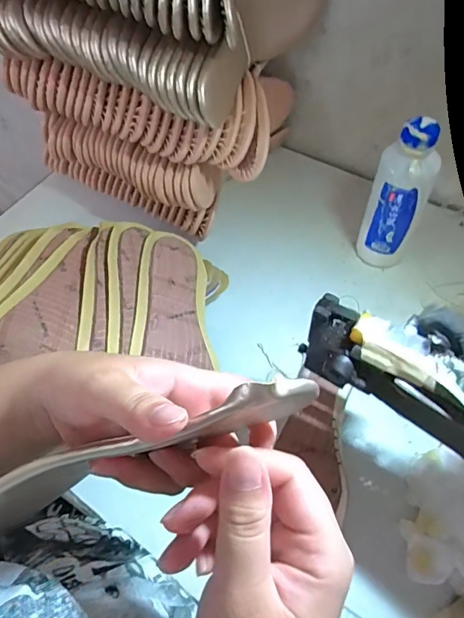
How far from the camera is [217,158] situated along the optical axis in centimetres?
43.3

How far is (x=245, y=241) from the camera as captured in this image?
1.884ft

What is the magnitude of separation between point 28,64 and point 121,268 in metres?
0.227

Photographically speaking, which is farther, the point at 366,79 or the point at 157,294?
the point at 366,79

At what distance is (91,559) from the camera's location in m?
0.315

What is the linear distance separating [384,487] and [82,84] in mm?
478

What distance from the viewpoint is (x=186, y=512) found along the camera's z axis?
0.200m

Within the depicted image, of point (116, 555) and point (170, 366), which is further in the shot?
point (116, 555)

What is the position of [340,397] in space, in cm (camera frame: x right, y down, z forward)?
(10.5, 8.6, 43.6)

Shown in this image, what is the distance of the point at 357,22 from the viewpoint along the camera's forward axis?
47.1 cm

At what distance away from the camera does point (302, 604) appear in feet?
0.587

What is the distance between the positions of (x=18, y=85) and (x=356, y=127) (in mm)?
396

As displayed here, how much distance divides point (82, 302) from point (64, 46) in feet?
0.760

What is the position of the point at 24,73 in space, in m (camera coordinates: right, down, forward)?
(-0.213, -0.242, 0.461)

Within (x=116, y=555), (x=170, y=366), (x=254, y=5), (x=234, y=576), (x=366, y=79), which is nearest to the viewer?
(x=234, y=576)

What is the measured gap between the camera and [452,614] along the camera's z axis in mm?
352

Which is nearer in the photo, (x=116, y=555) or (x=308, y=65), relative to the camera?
(x=116, y=555)

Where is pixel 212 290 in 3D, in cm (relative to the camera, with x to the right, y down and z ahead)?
(-2.1, -2.1, 50.4)

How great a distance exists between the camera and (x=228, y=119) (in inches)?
16.53

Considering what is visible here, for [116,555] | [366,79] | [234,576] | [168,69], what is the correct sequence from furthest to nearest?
[366,79] → [168,69] → [116,555] → [234,576]

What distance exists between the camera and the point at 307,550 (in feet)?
0.613

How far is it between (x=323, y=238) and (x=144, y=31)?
0.984 ft

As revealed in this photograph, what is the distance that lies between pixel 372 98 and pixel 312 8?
12.5cm
